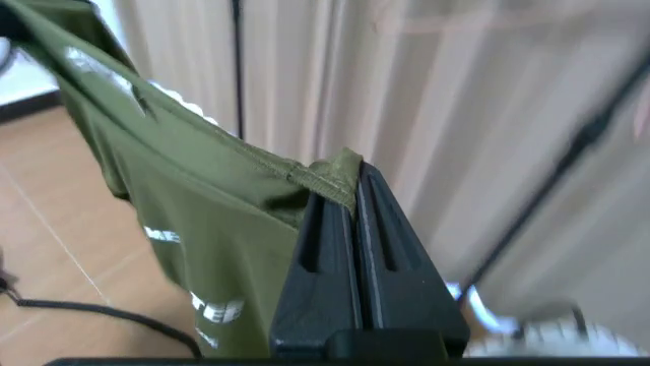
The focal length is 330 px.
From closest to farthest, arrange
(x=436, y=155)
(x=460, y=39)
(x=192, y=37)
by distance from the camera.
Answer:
(x=460, y=39) → (x=436, y=155) → (x=192, y=37)

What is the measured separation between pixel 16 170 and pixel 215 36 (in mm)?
985

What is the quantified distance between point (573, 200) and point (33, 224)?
5.302ft

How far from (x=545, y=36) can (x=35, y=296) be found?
1428mm

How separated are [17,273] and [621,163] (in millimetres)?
1599

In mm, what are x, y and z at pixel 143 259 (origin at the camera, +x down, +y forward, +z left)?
(244, 1062, 584)

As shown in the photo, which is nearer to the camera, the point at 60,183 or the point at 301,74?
the point at 301,74

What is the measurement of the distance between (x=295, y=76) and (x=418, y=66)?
0.385 metres

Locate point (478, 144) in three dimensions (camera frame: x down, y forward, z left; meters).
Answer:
(-0.093, 0.802, -0.368)

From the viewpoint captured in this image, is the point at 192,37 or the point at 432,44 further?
the point at 192,37

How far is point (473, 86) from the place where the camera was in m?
0.728

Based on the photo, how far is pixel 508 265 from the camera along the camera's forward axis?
3.290 feet

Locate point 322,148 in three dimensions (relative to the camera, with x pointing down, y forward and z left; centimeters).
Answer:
(-11.4, 110.1, 1.0)

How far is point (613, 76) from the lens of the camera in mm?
600

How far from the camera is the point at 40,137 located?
1410 mm

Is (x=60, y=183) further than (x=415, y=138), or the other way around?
(x=60, y=183)

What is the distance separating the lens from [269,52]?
969 millimetres

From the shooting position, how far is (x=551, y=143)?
0.712m

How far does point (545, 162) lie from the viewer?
746mm

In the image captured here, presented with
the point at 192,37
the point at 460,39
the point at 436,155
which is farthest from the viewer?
the point at 192,37

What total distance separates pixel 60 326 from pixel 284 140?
2.784 ft

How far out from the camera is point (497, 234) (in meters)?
0.940

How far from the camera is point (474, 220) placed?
3.081 ft
